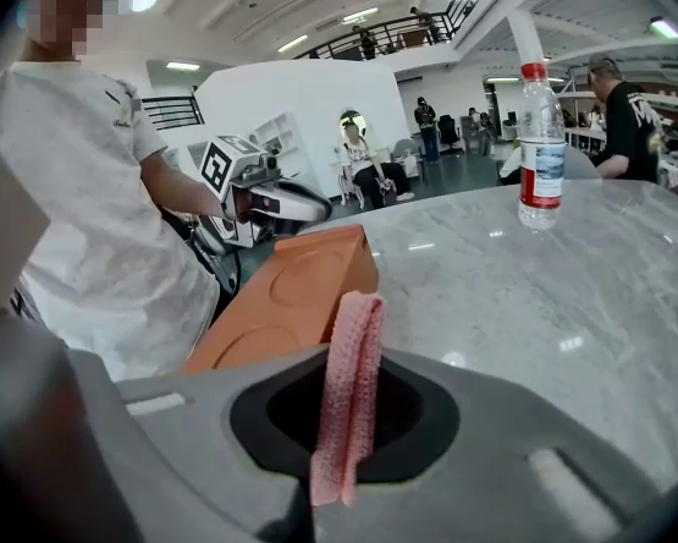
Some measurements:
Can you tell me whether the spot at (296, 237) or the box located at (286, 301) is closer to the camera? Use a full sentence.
Of the spot at (296, 237) and the box located at (286, 301), the shallower in depth is the box located at (286, 301).
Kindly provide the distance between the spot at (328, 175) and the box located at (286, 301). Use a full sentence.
The straight-line distance between the spot at (328, 175) and the box located at (286, 301) is 360 cm.
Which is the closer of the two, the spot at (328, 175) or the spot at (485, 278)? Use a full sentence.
When the spot at (328, 175) and the spot at (485, 278) are compared by distance to the camera, the closer is the spot at (485, 278).
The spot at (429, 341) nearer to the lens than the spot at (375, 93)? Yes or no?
yes
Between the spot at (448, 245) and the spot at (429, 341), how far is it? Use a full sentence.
The Euclidean distance from the spot at (429, 341) to the spot at (448, 245) measures 16 cm.
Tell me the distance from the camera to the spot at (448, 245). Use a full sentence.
The camera's distance to the spot at (448, 245) comes out to 24 cm.
